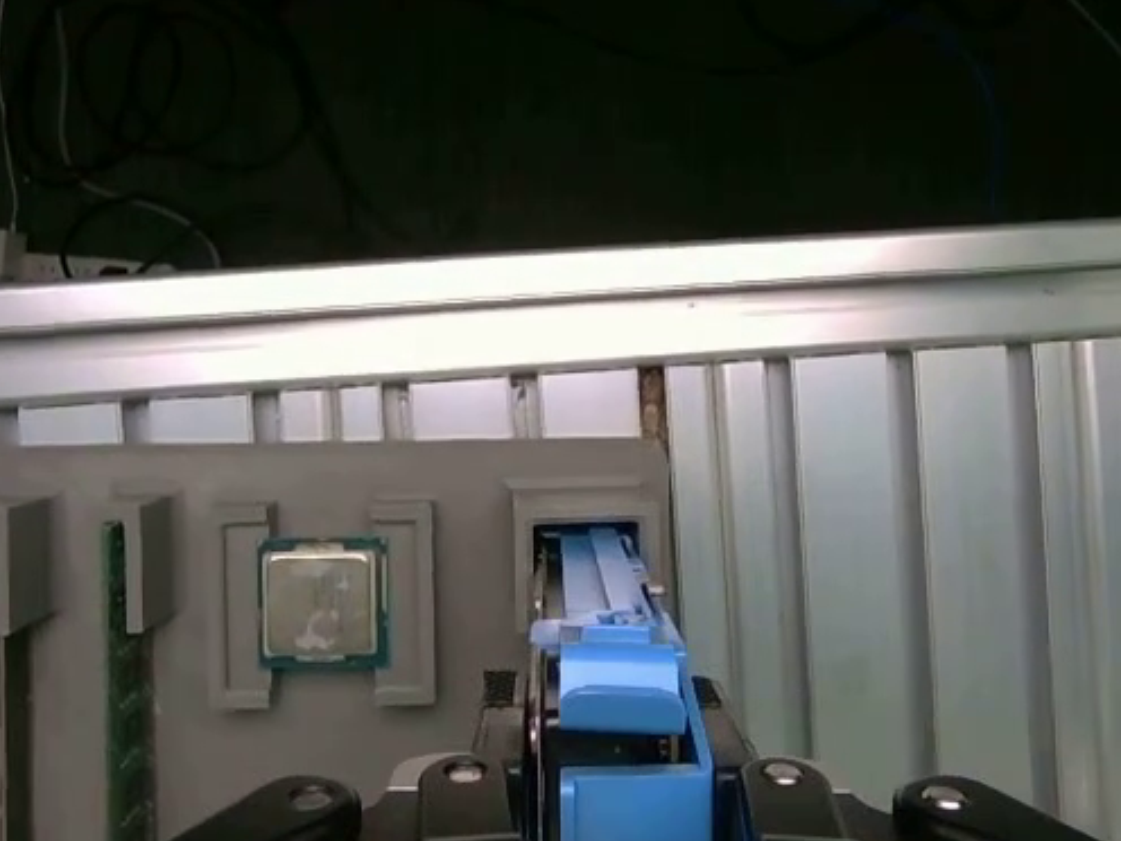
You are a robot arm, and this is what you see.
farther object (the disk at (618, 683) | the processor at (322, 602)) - The processor.
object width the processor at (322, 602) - 0.037m.
